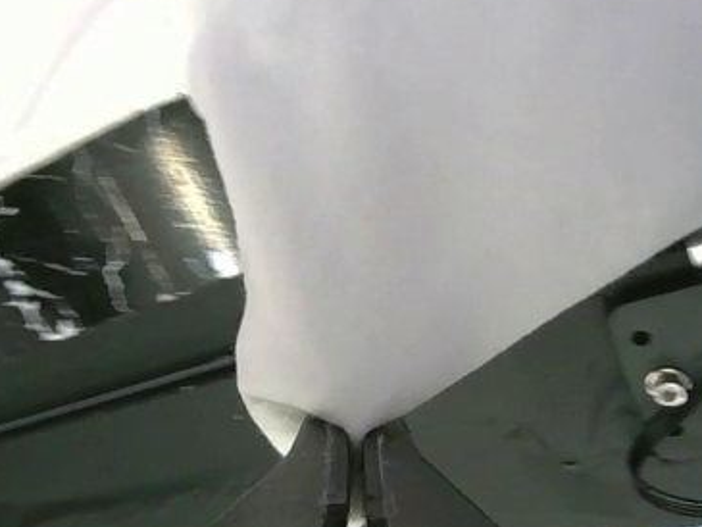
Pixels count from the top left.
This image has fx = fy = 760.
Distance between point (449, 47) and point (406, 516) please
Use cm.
17.4 cm.
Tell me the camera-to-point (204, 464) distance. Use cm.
36.8 cm.
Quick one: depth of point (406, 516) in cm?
8.5 cm.
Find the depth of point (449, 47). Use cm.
23.0 cm.
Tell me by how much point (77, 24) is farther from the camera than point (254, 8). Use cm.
4.9 cm.
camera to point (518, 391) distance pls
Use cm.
29.2 cm.
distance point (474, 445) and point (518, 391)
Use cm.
3.4 cm.
